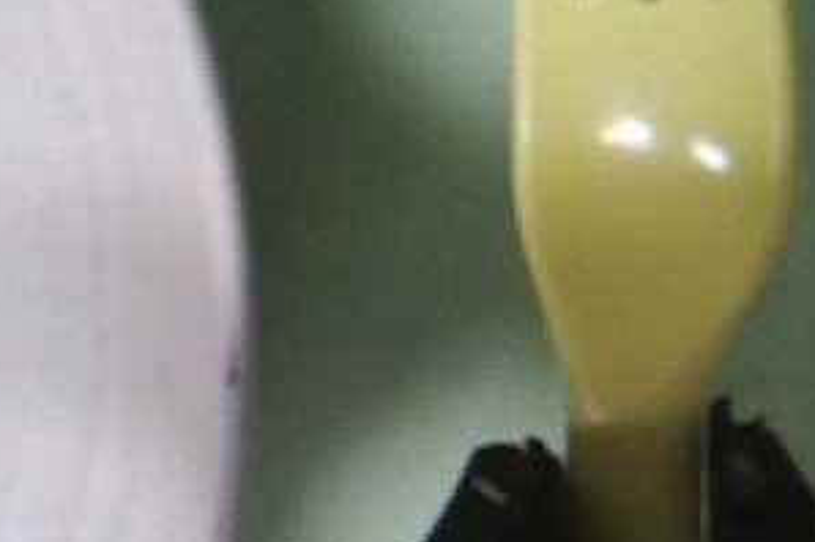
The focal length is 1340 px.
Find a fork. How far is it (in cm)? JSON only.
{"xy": [652, 151], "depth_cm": 11.4}
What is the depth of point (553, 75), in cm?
11.6
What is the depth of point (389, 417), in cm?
15.3
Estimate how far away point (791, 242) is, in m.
0.148
